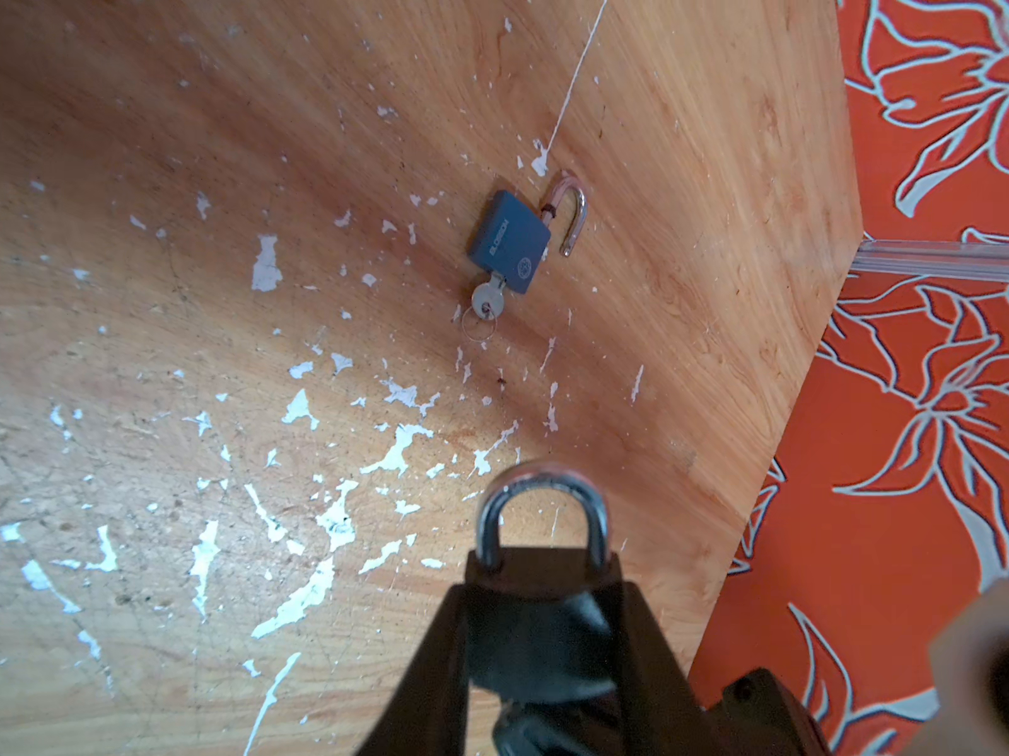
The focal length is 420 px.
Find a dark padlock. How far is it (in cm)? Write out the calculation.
Pixel: (538, 628)
Edges: (466, 582), (618, 582)
Size in the image = 618 - 466 = 152 px
Real size ~ 3.0 cm
Depth = focal length * real size / size in the image = 420 * 3.0 / 152 = 8.3 cm
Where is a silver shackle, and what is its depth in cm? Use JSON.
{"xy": [505, 484], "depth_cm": 8.4}
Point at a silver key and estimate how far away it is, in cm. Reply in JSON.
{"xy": [488, 295], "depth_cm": 21.6}
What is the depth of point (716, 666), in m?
0.607
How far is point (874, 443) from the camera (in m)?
0.603
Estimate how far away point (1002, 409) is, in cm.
53.5
